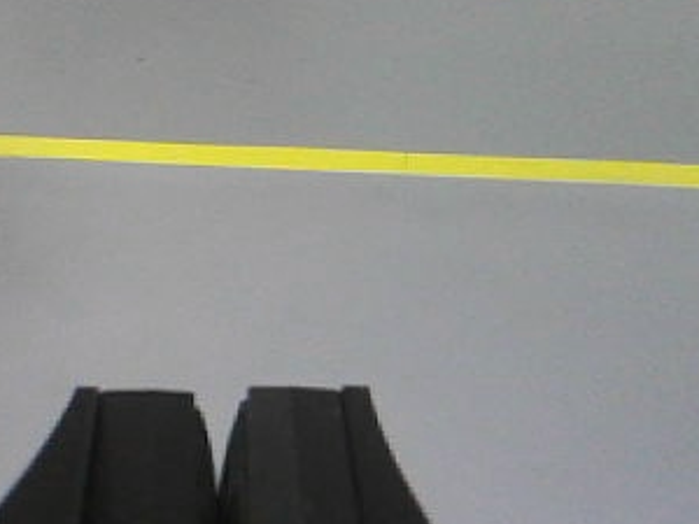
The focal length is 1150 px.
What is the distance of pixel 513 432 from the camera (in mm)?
1269

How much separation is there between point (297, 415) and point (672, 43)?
1.88m

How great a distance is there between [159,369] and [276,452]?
48.47 inches

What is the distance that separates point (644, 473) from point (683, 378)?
0.15 meters

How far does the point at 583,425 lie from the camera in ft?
4.19

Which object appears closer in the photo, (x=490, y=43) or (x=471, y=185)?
(x=471, y=185)

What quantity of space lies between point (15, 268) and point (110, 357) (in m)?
0.22

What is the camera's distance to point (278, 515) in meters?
0.11

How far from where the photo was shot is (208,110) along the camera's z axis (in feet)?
5.77

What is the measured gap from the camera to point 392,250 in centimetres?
149.7

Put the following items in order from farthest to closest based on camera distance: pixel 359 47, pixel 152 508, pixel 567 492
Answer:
1. pixel 359 47
2. pixel 567 492
3. pixel 152 508

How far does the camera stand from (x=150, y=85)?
1.81 m

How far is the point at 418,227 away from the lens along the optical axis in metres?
1.53

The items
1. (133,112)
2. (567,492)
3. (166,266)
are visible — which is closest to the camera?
(567,492)

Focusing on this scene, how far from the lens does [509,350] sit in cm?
136.0

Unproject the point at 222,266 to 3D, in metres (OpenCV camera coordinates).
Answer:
(-0.162, 0.007, 1.470)

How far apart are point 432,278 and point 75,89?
2.333 feet

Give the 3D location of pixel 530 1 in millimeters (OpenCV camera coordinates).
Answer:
(312, -454, 2020)

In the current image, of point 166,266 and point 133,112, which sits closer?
point 166,266

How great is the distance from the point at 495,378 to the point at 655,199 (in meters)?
0.41

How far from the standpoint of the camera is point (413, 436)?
1260 millimetres

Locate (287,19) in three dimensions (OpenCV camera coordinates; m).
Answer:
(-0.106, -0.421, 1.978)

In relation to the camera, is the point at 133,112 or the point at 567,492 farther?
the point at 133,112
